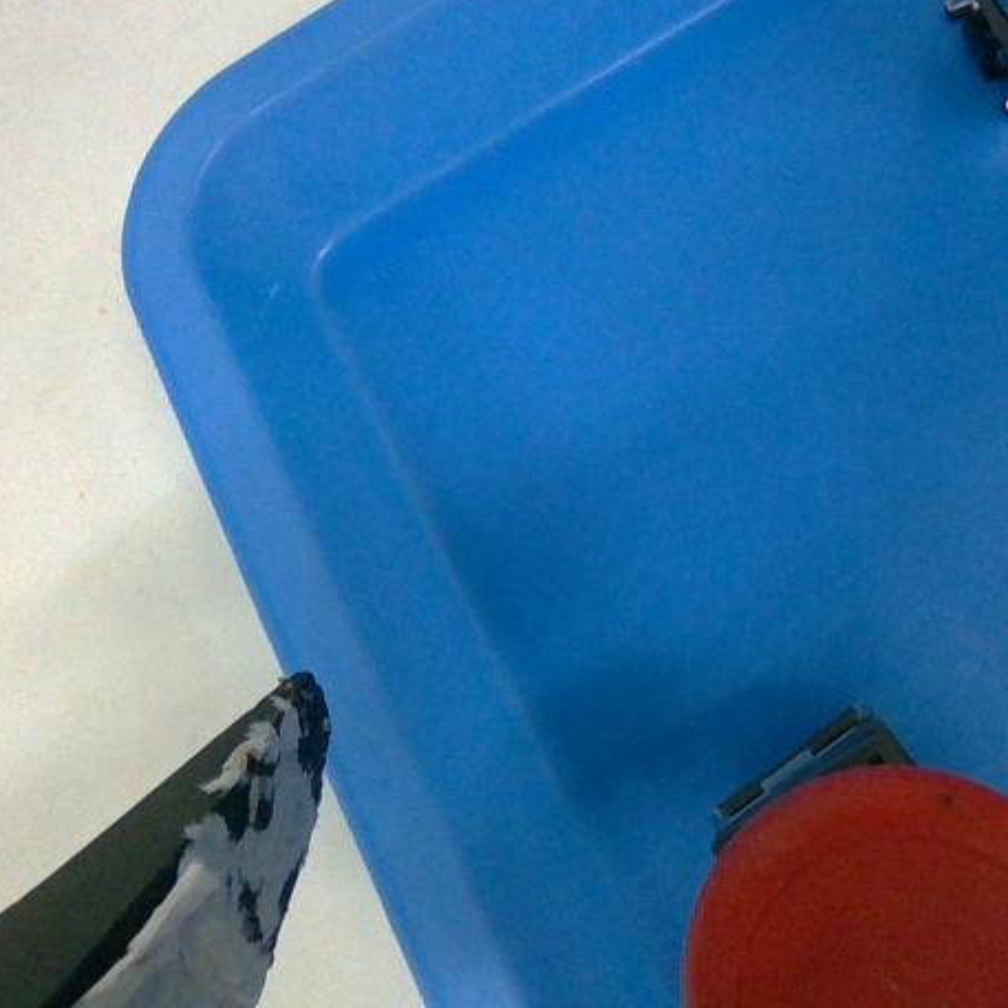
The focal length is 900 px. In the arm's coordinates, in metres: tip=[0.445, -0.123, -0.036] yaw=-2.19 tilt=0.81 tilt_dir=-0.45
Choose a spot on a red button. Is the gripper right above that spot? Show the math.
Red button: pixel (903, 892)
Where the gripper would land: (732, 713)
Error right in the image ≈ 0.018 m
Error up in the image ≈ -0.015 m
Image right, in the arm's axes = (cos(yaw), sin(yaw)) = (cos(-2.19), sin(-2.19)) = (-0.580, -0.814)
Image up, in the arm's axes = (-sin(yaw), cos(yaw)) = (0.814, -0.580)
Move = error right × image right + error up × image up = 0.018 × (-0.580, -0.814) + (-0.015) × (0.814, -0.580) = (-0.023, -0.006) m
New position = tip + move = (0.445, -0.123) + (-0.023, -0.006) = (0.422, -0.129) m
Length of the move = √((-0.023)² + (-0.006)²) = 0.024 m
Lined up (within 0.02 m)? 0.024 ≥ 0.02, so no
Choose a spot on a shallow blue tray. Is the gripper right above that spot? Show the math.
Shallow blue tray: pixel (559, 345)
Where the gripper would land: (732, 713)
Error right in the image ≈ -0.028 m
Error up in the image ≈ 0.068 m
Image right, in the arm's axes = (cos(yaw), sin(yaw)) = (cos(-2.19), sin(-2.19)) = (-0.580, -0.814)
Image up, in the arm's axes = (-sin(yaw), cos(yaw)) = (0.814, -0.580)
Move = error right × image right + error up × image up = -0.028 × (-0.580, -0.814) + 0.068 × (0.814, -0.580) = (0.072, -0.017) m
New position = tip + move = (0.445, -0.123) + (0.072, -0.017) = (0.517, -0.140) m
Length of the move = √(0.072² + (-0.017)²) = 0.074 m
Lined up (within 0.02 m)? 0.074 ≥ 0.02, so no
